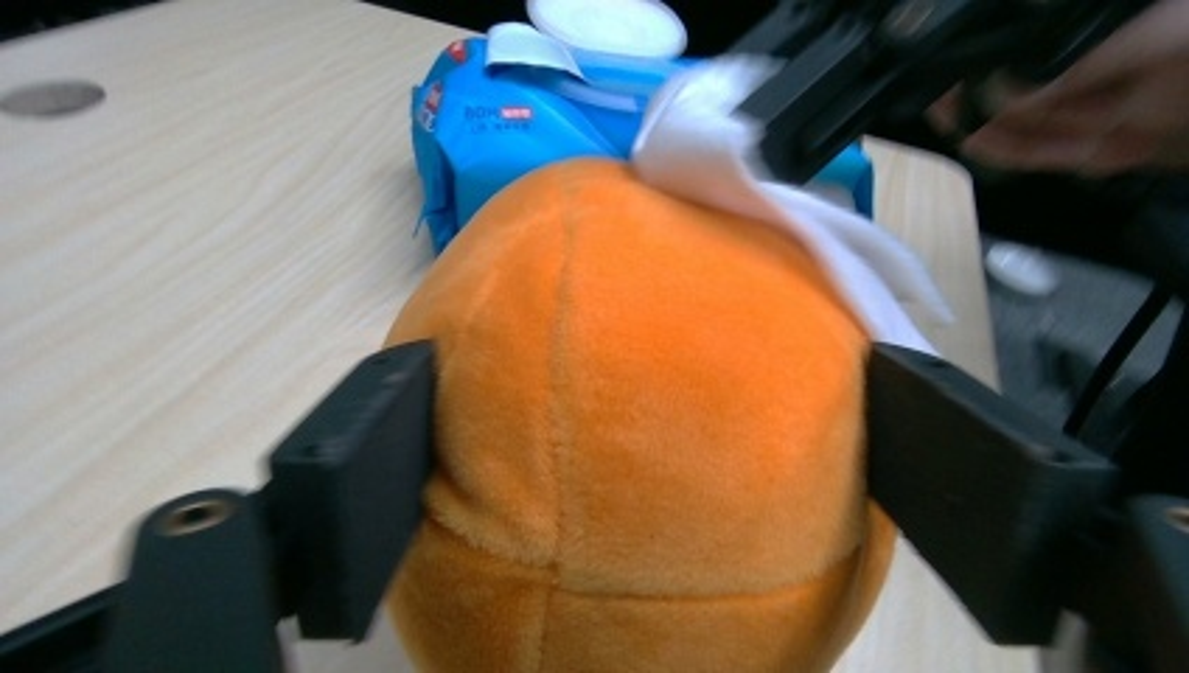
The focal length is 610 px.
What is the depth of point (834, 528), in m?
0.086
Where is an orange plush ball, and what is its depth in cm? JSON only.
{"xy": [654, 536], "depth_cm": 8.0}
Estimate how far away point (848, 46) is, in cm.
11.0
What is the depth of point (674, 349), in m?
0.083
